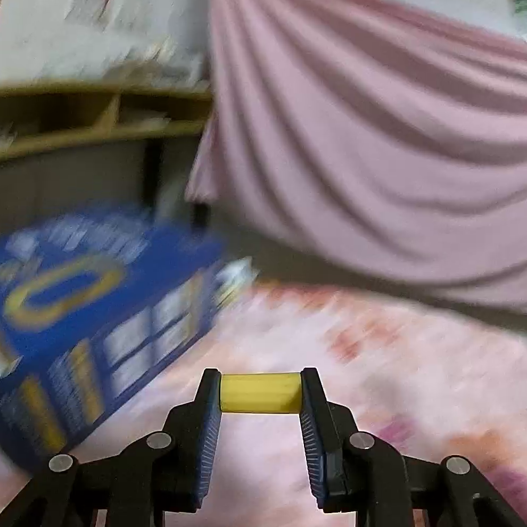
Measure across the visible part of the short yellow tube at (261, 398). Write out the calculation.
Actual size ≈ 1.4 cm
Edge pixels: (261, 373), (261, 413)
Apparent size = 413 - 373 = 40 px
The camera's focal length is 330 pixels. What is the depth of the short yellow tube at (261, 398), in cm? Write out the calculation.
Depth = focal length * actual size / apparent size = 330 * 1.4 / 40 = 11.5 cm
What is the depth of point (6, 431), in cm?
9.5
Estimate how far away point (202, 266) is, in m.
0.201
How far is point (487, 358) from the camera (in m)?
0.297
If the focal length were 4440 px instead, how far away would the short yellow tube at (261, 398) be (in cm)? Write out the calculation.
Depth = focal length * actual size / apparent size = 4440 * 1.4 / 40 = 155.4 cm
